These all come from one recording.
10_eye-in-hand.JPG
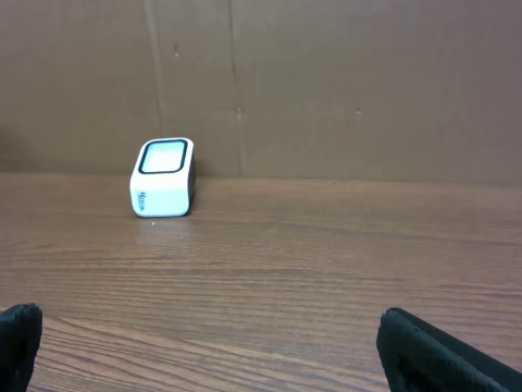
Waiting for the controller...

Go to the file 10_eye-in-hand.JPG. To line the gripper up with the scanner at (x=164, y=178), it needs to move 3 inches to the left.
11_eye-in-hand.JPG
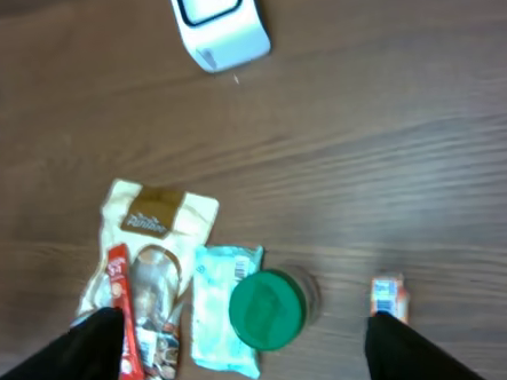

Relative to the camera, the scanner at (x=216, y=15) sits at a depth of 15 inches.
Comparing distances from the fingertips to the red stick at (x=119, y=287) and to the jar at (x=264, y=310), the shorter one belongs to the jar.
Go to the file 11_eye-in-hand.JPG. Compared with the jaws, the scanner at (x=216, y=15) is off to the left.
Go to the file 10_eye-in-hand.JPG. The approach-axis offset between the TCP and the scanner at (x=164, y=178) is 16 inches.
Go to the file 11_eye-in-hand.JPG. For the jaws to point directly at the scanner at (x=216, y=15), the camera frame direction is up.
